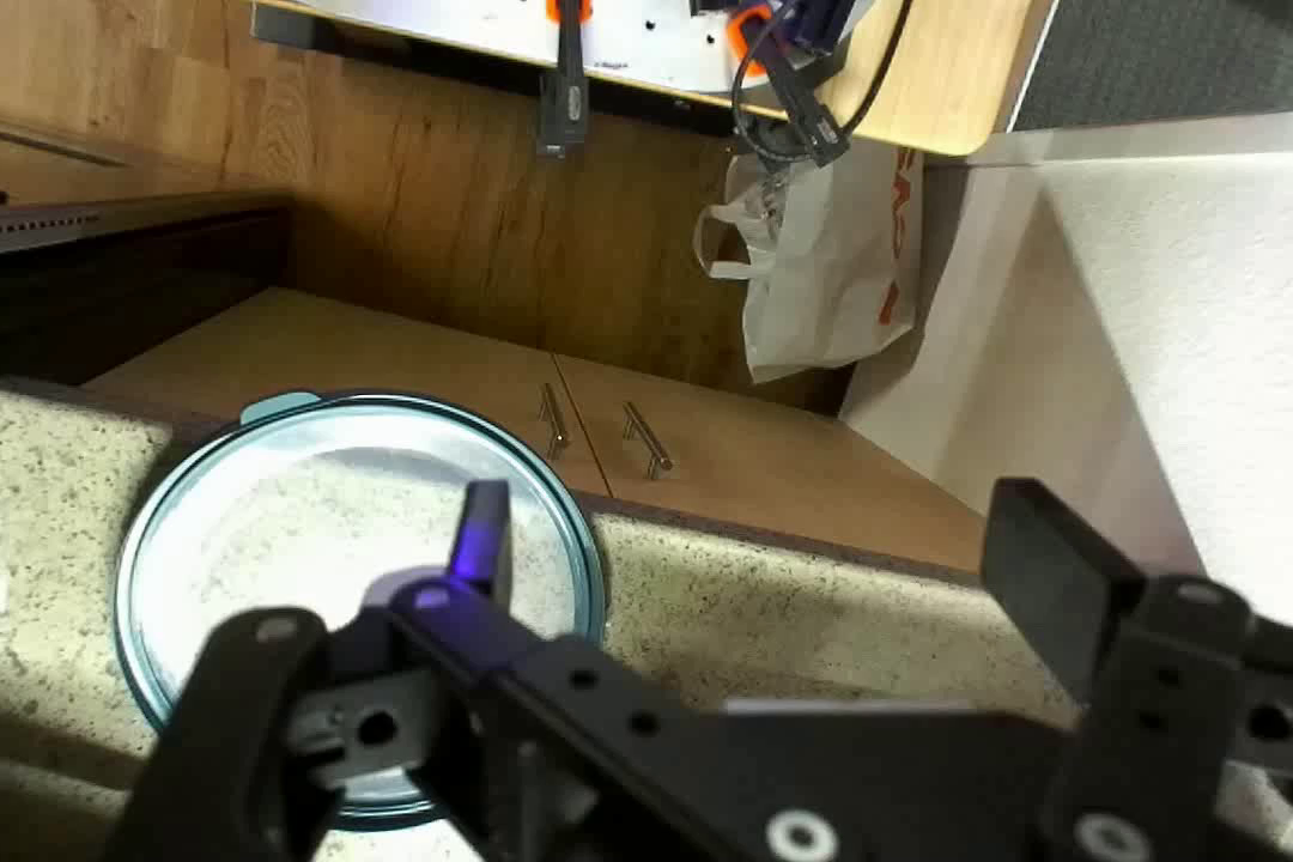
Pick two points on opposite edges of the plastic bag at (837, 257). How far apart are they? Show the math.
True size ≈ 31.0 cm
Edges: (708, 274), (919, 247)
Size in the image = sqrt((919 - 708)^2 + (274 - 247)^2) = 213 px
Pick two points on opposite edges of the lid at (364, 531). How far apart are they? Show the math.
True size ≈ 26.9 cm
Edges: (117, 581), (565, 491)
Size in the image = sqrt((565 - 117)^2 + (581 - 491)^2) = 457 px
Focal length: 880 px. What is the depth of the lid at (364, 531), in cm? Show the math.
Depth = focal length * true size / size in the image = 880 * 26.9 / 457 = 51.8 cm
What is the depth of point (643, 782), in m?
0.078
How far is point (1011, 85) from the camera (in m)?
0.587
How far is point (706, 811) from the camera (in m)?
0.072
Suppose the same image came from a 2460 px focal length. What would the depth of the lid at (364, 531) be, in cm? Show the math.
Depth = focal length * true size / size in the image = 2460 * 26.9 / 457 = 144.8 cm
